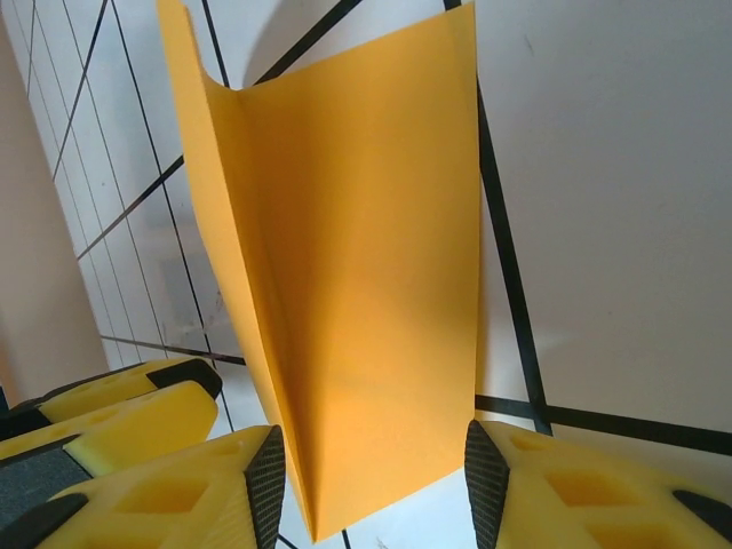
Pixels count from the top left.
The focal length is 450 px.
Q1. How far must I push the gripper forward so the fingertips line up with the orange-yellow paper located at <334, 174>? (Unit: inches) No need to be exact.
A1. 2

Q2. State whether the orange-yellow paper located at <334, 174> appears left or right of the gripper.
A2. left

